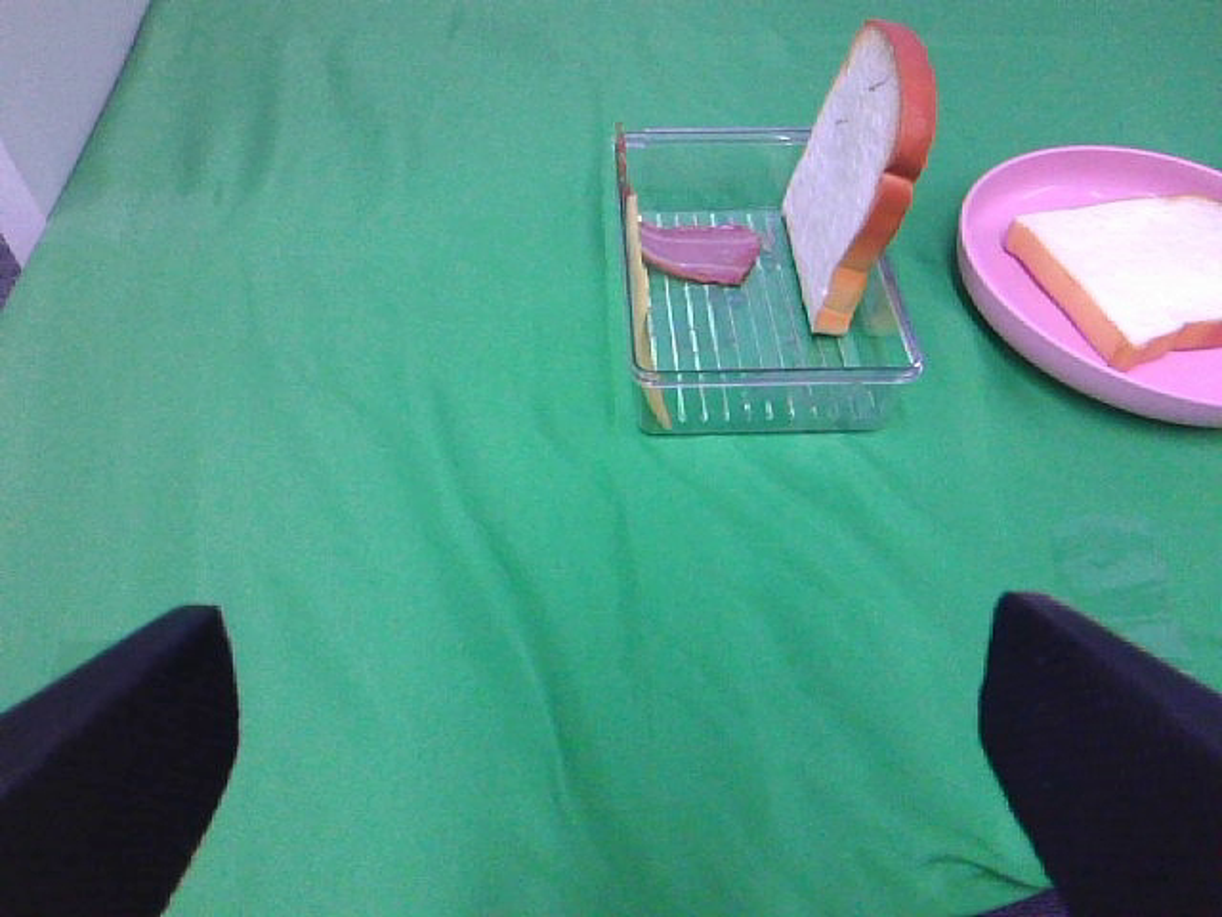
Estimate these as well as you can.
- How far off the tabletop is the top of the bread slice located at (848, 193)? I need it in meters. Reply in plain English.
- The top of the bread slice located at (848, 193) is 0.136 m above the tabletop.
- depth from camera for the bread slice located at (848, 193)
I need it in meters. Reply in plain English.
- Seen from the camera, the bread slice located at (848, 193) lies at a depth of 0.467 m.
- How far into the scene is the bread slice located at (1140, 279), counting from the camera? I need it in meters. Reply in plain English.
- The camera is separated from the bread slice located at (1140, 279) by 0.499 m.
